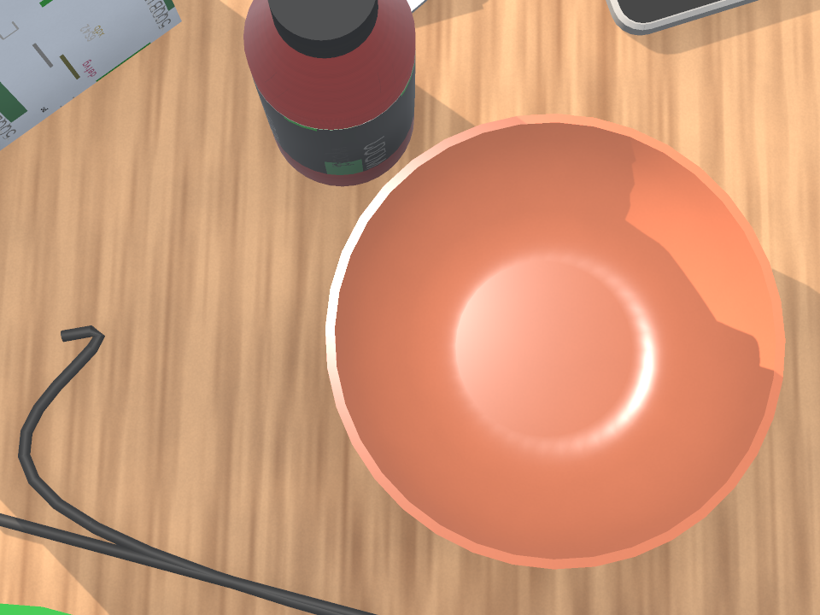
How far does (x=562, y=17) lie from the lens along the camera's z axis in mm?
438

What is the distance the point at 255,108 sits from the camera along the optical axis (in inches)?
17.02

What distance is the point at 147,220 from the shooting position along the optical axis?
0.425m

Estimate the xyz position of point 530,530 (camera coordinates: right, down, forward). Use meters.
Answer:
(0.038, 0.072, 0.385)

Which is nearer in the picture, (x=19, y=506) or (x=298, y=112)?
(x=298, y=112)

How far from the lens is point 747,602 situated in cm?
40.4

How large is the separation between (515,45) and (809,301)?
5.46 inches

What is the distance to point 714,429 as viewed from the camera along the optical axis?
39.2 cm

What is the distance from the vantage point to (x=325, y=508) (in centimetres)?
40.9

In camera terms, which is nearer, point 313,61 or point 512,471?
point 313,61

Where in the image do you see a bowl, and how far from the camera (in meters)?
(555, 341), 0.414 meters

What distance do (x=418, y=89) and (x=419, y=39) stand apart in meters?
0.019

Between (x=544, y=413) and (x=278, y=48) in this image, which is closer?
(x=278, y=48)

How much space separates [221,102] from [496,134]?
0.105m

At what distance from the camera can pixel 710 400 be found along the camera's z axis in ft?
1.306

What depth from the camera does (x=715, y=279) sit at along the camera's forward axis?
40.2 cm

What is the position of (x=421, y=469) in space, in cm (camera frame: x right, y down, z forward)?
(0.4, 5.3, 39.1)
